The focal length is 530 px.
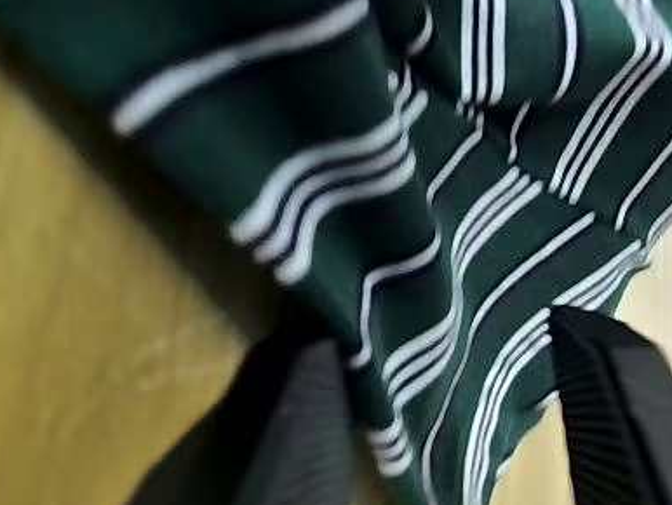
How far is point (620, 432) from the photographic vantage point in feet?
0.198

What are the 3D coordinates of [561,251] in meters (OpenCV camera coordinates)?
(0.069, 0.000, 0.154)

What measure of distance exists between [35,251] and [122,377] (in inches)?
0.92

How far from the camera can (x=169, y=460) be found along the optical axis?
64 millimetres

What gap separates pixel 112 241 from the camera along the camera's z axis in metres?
0.091

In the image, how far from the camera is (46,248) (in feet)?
0.291

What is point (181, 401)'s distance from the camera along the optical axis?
3.72 inches

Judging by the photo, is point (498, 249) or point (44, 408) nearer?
point (44, 408)

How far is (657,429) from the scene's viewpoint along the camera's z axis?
58 millimetres

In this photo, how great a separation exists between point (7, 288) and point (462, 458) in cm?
11.3

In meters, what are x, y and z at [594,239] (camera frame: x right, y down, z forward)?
(0.081, -0.004, 0.158)

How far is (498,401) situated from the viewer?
15.4 cm

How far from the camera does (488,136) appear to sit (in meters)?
0.131

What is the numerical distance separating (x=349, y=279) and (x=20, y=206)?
0.167 ft

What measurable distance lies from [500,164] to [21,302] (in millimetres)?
107

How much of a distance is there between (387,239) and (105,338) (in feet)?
0.160

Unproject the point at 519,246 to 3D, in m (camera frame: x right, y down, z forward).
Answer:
(0.053, -0.002, 0.148)

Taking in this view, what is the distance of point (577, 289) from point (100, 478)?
0.136 meters

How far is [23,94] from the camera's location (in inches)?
3.49
